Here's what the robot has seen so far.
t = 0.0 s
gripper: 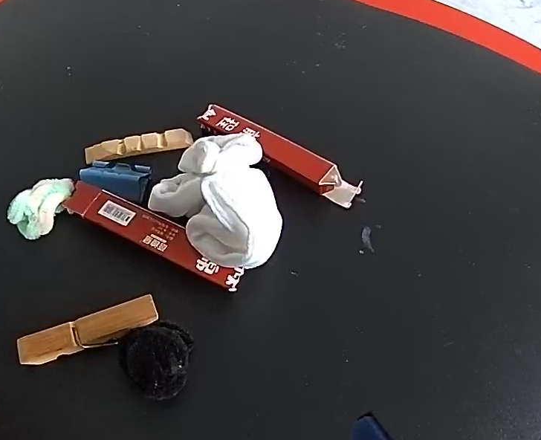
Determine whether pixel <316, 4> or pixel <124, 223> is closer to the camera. pixel <124, 223>
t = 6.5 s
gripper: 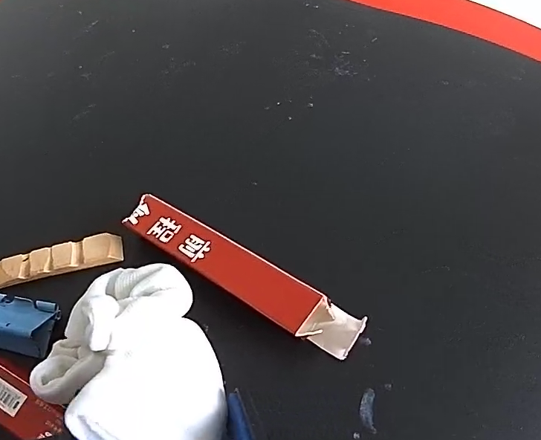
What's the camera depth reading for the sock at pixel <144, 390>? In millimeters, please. roughly 93 millimeters
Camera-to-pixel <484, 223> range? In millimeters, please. roughly 186 millimeters
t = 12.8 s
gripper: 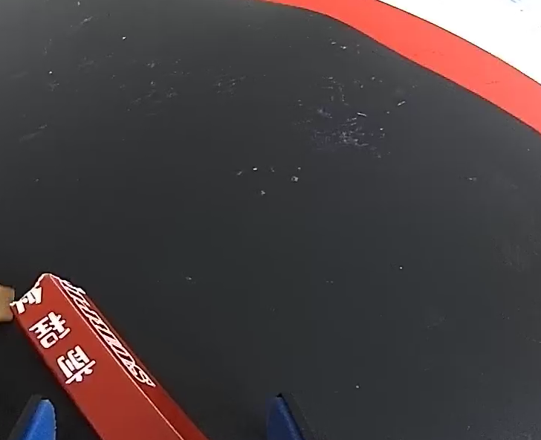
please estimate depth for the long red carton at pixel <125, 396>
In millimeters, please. roughly 108 millimeters
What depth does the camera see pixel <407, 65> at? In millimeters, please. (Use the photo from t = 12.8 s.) roughly 264 millimeters
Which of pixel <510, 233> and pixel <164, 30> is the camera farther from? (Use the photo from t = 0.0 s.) pixel <164, 30>
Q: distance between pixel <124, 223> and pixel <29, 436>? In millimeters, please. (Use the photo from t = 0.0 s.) roughly 100 millimeters
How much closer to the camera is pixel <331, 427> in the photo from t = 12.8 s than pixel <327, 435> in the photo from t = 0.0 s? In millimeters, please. 34 millimeters
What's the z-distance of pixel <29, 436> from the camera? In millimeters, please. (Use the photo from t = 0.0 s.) roughly 142 millimeters
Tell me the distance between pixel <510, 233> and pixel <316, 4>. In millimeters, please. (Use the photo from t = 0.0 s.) roughly 261 millimeters
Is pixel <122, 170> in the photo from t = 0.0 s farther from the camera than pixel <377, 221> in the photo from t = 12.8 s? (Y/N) Y
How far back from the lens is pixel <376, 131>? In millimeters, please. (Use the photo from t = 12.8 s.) roughly 214 millimeters
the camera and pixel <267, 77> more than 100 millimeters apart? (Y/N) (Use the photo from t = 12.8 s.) Y
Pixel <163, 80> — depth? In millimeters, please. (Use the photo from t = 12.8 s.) roughly 218 millimeters
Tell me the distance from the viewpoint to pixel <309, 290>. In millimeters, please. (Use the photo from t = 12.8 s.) roughly 154 millimeters
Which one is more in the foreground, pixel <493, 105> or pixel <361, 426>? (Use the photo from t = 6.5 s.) pixel <361, 426>
